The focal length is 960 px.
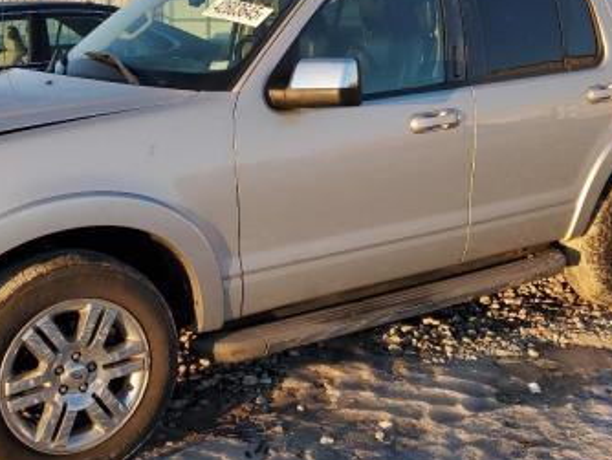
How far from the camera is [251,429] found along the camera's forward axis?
392cm

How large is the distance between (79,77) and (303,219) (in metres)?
1.14

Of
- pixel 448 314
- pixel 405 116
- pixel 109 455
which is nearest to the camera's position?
pixel 109 455

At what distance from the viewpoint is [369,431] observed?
3920mm

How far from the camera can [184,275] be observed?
372 cm

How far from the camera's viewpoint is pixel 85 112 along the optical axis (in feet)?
11.3

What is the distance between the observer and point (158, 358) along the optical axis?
3.54 m

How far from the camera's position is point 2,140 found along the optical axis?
3.20 meters

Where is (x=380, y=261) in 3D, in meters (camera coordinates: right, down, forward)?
(0.32, 0.13, 4.19)

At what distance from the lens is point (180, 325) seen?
392cm

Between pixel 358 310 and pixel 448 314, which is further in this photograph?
pixel 448 314

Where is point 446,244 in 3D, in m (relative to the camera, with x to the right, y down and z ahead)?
(0.63, 0.07, 4.43)

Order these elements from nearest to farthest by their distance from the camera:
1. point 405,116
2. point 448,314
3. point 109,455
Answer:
point 109,455 < point 405,116 < point 448,314

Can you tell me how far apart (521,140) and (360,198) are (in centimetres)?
98

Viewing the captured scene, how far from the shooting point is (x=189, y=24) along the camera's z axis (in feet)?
13.9

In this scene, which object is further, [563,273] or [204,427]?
[563,273]

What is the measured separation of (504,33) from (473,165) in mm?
673

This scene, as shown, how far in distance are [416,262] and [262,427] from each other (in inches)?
40.6

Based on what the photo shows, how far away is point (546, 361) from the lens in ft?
15.5

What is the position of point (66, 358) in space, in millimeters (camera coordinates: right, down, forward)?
(-849, 456, 3350)

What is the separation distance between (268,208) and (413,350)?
1.42m

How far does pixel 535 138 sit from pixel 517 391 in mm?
1181
